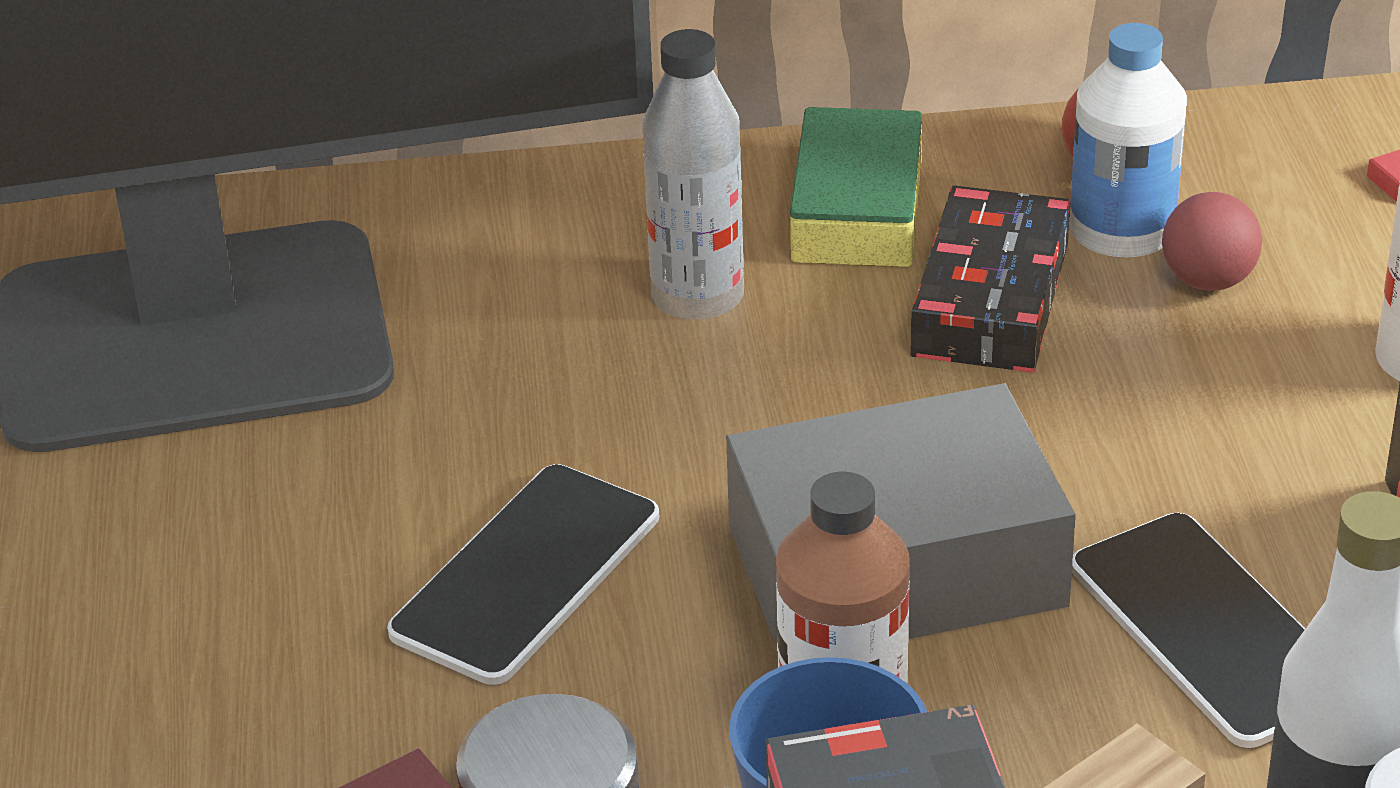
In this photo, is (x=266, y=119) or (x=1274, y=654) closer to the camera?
(x=1274, y=654)

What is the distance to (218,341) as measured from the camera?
1.680 metres

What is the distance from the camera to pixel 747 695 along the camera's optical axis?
4.367ft

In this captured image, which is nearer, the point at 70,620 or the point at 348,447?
the point at 70,620

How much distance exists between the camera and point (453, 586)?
1.517m

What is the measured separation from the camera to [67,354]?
167.5 cm

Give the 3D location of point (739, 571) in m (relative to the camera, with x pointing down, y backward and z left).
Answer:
(0.092, -1.532, -0.021)

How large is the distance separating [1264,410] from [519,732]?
47.8 centimetres

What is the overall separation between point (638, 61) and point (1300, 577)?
1.507 feet

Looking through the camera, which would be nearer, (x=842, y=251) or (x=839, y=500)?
(x=839, y=500)

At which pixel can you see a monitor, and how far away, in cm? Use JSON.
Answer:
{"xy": [238, 109], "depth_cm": 160.6}

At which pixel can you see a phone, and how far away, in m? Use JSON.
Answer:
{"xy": [1196, 619], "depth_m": 1.482}

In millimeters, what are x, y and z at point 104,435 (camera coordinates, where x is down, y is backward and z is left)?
(23, -1623, 328)

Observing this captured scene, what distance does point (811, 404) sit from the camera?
1.635 meters

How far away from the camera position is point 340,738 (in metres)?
1.447

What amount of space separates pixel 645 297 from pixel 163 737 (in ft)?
1.371

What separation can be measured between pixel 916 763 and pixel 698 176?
0.519m

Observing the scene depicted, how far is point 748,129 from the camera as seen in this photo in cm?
184.7

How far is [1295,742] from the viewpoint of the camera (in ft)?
4.156
